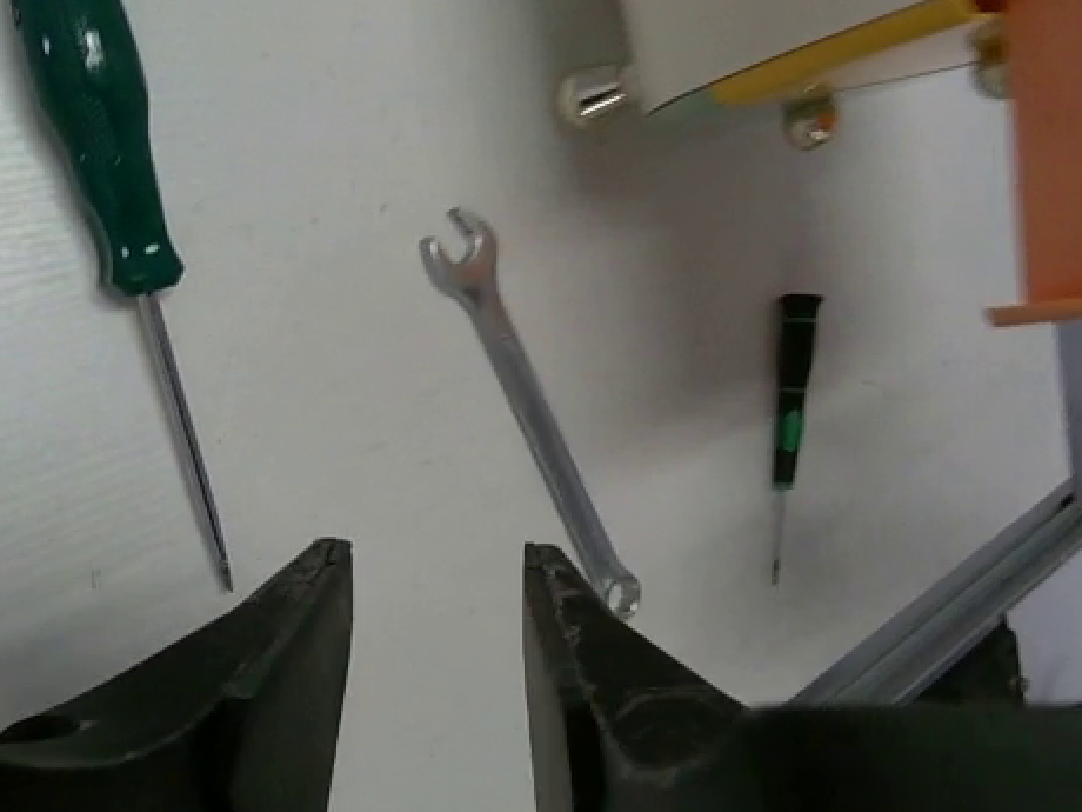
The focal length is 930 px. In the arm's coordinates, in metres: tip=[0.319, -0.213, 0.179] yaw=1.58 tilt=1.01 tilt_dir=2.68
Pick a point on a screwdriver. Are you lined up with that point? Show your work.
Screwdriver: at (67, 5)
Where the gripper would land if lowered straight down: (136, 495)
Error right in the picture ≈ -0.026 m
Error up in the picture ≈ 0.134 m
Picture right, in the arm's axes = (cos(yaw), sin(yaw)) = (cos(1.58), sin(1.58)) = (-0.009, 1.000)
Picture up, in the arm's axes = (-sin(yaw), cos(yaw)) = (-1.000, -0.009)
Move = error right × picture right + error up × picture up = -0.026 × (-0.009, 1.000) + 0.134 × (-1.000, -0.009) = (-0.134, -0.027) m
Goal = tip + move = (0.319, -0.213) + (-0.134, -0.027) = (0.185, -0.240) m
Length of the move = √((-0.134)² + (-0.027)²) = 0.137 m
Lined up (within 0.02 m)? 0.137 ≥ 0.02, so no
